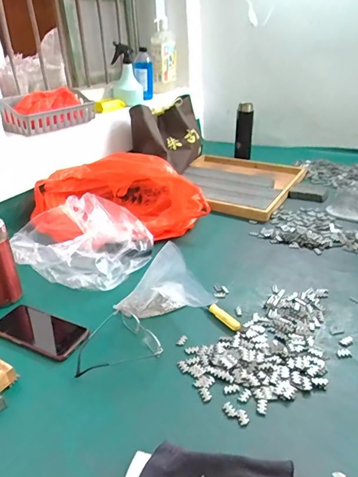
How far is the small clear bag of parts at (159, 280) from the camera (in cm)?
66.1
